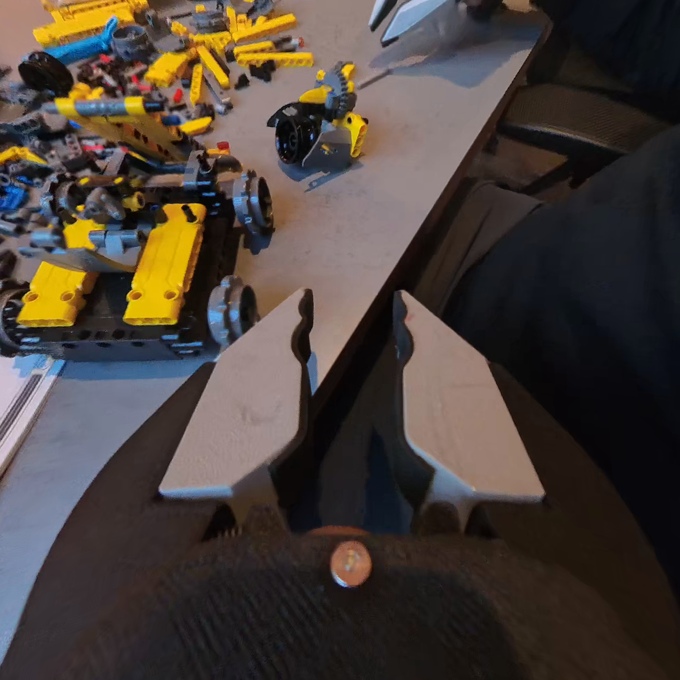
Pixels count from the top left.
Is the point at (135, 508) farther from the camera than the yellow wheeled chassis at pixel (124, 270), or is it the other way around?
The yellow wheeled chassis at pixel (124, 270).
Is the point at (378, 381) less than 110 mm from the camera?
No.
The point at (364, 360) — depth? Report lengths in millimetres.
Approximately 206 mm.
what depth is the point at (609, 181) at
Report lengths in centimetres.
Approximately 18.8 cm.
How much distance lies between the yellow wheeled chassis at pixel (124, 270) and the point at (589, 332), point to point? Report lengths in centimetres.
Approximately 21.7 cm.
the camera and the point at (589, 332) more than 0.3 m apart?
No.
